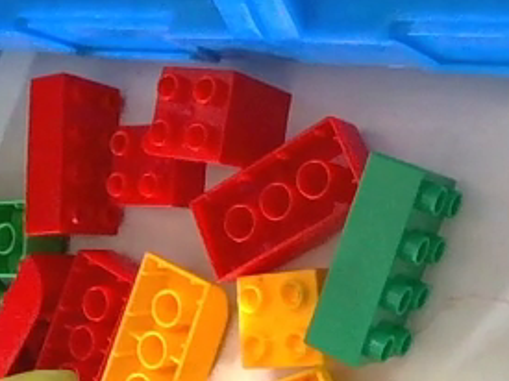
> whats closer to the camera the yellow lego located at x=171, y=331 or the long green brick located at x=406, y=202
(A) the long green brick
(B) the yellow lego
(A)
> How wide is the red lego located at x=287, y=202, so I know how far to open the claw? No need to be exact.
4 cm.
> what length is the long green brick located at x=406, y=202
(A) 6 cm
(B) 11 cm
(A)
> The red lego located at x=287, y=202 is how far from the camera?
(A) 9 cm
(B) 15 cm
(C) 25 cm
(C)
> How long is the red lego located at x=287, y=202 at its longest point?
(A) 7 cm
(B) 4 cm
(A)
> Could you work out the distance between the yellow lego located at x=171, y=331 and the long green brick located at x=406, y=202?
(A) 3 cm
(B) 21 cm
(C) 6 cm
(D) 11 cm
(D)
